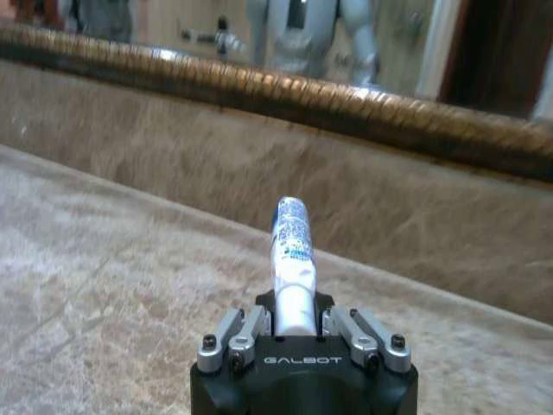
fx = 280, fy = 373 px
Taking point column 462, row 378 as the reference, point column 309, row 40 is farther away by 83cm.
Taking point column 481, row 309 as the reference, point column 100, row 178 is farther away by 14cm.
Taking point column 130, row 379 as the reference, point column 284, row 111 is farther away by 18cm.
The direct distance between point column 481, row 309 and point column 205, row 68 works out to 45cm.
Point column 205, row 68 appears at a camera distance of 41cm.
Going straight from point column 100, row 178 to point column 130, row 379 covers 38cm.
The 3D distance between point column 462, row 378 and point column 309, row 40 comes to 105cm.
